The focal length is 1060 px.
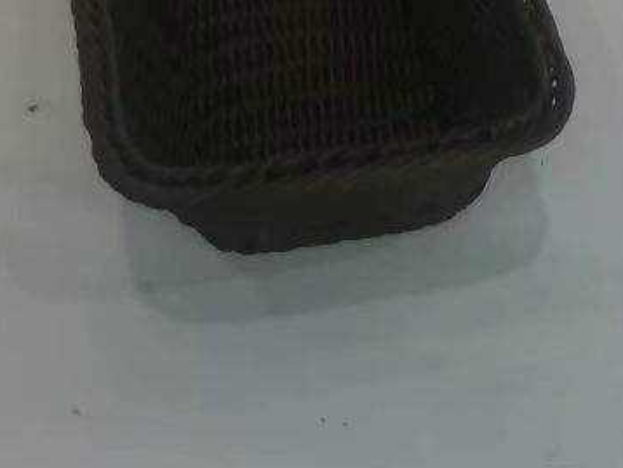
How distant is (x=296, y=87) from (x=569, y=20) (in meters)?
0.164

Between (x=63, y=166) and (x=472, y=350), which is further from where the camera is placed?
(x=63, y=166)

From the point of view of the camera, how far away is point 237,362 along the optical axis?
1.571 ft

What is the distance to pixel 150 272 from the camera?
0.505 metres

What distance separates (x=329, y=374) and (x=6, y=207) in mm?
181

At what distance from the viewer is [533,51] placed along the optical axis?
0.433m

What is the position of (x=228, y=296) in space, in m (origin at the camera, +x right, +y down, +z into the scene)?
(-0.039, 0.030, 0.498)

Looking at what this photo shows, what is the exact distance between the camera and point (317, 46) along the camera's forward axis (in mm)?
575

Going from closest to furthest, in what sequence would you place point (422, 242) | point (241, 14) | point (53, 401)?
point (53, 401)
point (422, 242)
point (241, 14)

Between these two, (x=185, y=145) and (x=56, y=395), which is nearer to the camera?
(x=56, y=395)

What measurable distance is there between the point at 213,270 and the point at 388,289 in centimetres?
8.4

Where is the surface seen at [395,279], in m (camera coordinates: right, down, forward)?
(0.040, 0.022, 0.504)

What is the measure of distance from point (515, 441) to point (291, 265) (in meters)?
0.134

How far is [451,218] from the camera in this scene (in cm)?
52.3

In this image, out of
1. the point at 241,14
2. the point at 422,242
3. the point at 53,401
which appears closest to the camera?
the point at 53,401

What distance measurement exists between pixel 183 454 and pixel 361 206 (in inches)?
5.21

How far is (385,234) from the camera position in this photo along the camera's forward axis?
20.32 inches

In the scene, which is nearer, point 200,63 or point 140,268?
point 140,268

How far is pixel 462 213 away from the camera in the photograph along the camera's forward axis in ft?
1.725

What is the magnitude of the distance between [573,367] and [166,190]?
0.672ft

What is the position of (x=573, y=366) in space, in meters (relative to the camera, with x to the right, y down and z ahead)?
(0.120, 0.061, 0.479)

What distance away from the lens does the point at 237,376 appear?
1.558ft

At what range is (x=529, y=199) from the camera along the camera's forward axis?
531 mm
